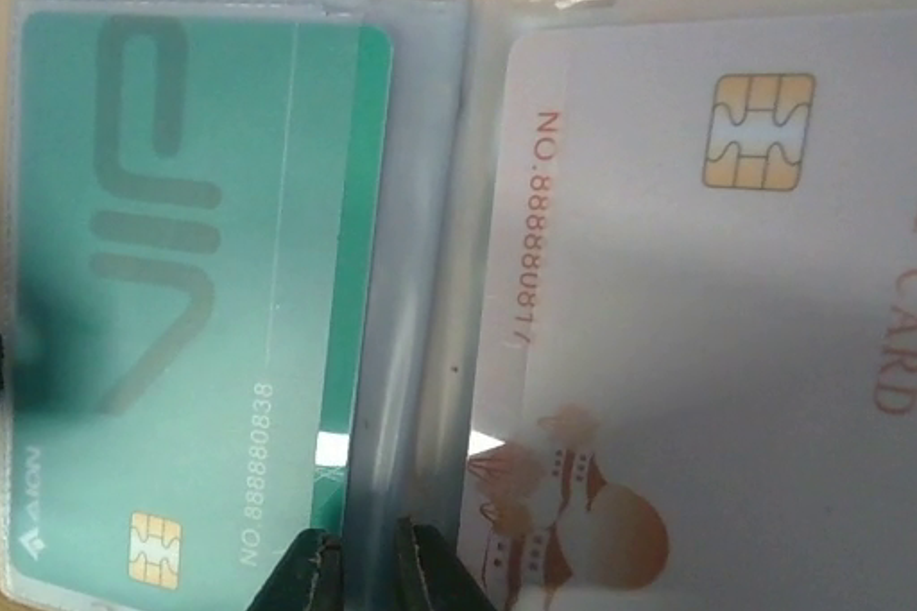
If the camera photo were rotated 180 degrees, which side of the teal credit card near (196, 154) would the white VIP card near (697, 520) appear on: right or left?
left
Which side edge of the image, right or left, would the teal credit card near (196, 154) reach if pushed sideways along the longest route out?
right
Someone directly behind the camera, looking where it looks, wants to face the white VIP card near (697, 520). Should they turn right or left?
right
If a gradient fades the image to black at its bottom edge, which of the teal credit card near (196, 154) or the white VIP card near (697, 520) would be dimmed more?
the white VIP card
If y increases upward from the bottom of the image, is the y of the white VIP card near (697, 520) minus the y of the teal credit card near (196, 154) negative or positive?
negative
